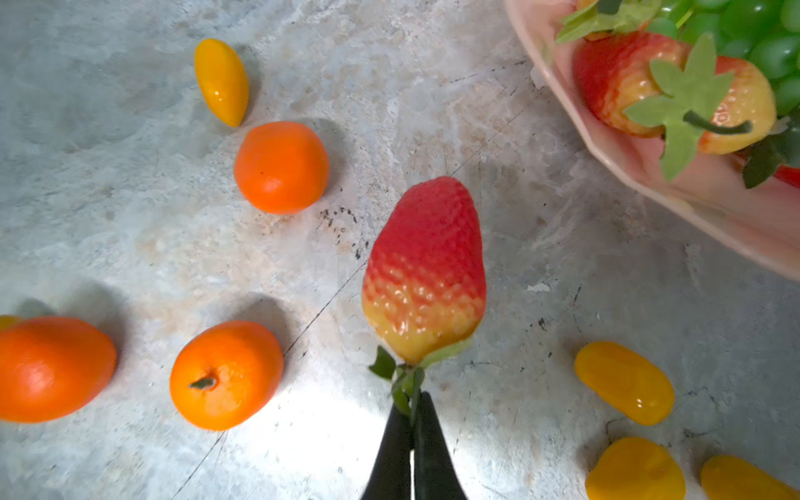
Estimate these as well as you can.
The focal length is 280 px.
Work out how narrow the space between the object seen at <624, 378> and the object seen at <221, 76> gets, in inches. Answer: Approx. 7.8 in.
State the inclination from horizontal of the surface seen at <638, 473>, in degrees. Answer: Approx. 11 deg.
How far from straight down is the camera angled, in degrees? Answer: Approx. 7 deg.
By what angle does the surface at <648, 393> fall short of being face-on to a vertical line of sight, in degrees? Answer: Approx. 2 deg.
